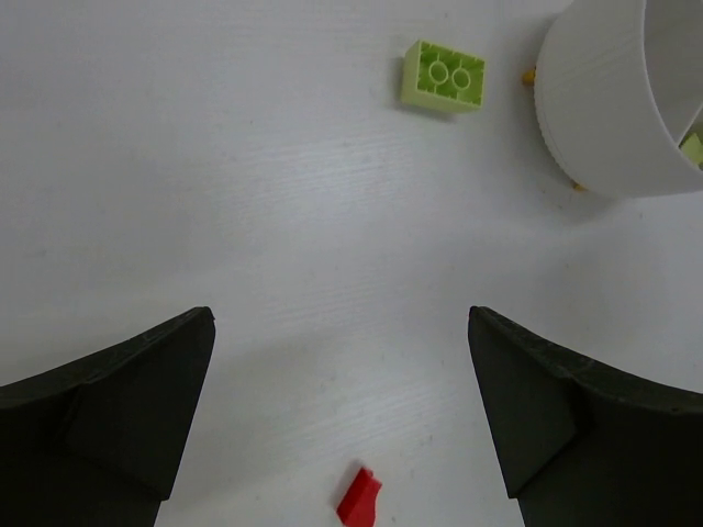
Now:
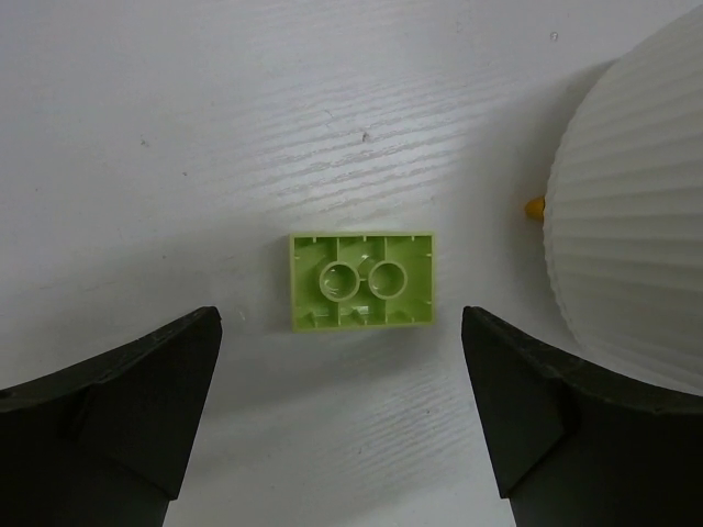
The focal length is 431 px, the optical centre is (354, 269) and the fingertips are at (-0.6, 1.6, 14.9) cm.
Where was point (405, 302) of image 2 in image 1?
[468, 94]
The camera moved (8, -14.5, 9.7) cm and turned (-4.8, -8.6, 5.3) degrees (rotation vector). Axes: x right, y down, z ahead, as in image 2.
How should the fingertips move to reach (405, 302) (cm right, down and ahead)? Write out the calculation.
Match in image 1: (468, 94)
Lens distortion: small
Corrected for the turn = (468, 94) rotated by (4.8, 8.6, -5.3) degrees = (527, 26)
Disparity in y = 26 - 302 = -276 px
Pixels from centre = 26 - 269 = -243 px
Depth = (focal length * move down - pixels from centre * move ahead) / disparity = (431 * (-14.5) - (-243) * 9.7) / (-276) = (-6249.5 - (-2357.1)) / (-276) = -3892.4 / (-276) = 14.1 cm
Right of the camera = (x - centre x) * depth / focal length = (405 - 354) * 14.1 / 431 = 1.7 cm
Down from the camera = (y - centre y) * depth / focal length = (302 - 269) * 14.1 / 431 = 1.1 cm
From the fingertips = (right, down, depth) - fingertips = (1.7, 1.1, 14.1) - (-0.6, 1.6, 14.9) = (2.3, -0.5, -0.8) cm
Between the fingers? maybe
